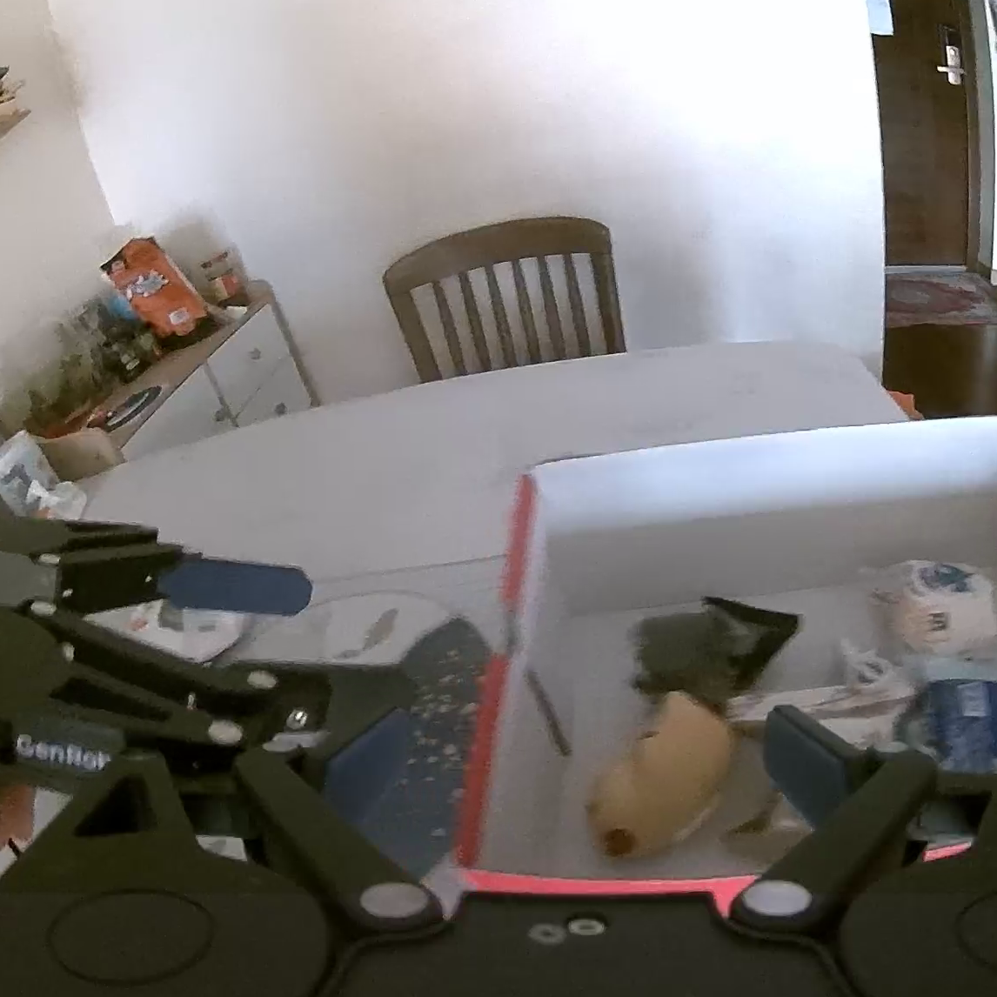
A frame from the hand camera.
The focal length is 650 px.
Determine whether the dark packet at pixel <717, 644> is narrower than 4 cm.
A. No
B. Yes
A

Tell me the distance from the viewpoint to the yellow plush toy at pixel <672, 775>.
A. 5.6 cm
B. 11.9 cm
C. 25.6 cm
C

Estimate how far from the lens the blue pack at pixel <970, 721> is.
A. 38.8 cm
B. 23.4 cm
B

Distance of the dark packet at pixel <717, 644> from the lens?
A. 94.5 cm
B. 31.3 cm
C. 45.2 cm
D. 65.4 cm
B

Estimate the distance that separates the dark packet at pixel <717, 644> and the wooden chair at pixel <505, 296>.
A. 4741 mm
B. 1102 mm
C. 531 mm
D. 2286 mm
B

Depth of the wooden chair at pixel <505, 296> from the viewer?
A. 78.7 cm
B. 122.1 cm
B

